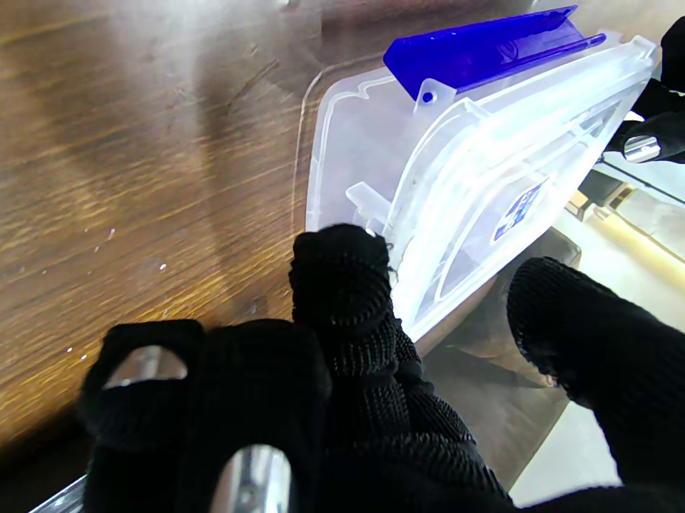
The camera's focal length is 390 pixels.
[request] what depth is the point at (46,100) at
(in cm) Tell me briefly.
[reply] Estimated at 9.4 cm.
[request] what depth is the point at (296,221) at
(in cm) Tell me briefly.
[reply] Estimated at 20.2 cm.
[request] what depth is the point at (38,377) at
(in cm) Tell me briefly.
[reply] Estimated at 14.5 cm.
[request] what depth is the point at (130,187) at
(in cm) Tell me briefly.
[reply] Estimated at 12.5 cm.
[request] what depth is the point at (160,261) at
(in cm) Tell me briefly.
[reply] Estimated at 15.3 cm.
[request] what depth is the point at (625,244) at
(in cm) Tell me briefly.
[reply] Estimated at 79.0 cm.
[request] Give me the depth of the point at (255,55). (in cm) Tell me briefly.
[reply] Roughly 12.8 cm.
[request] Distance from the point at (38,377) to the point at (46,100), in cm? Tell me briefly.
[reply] Looks like 10.9 cm.
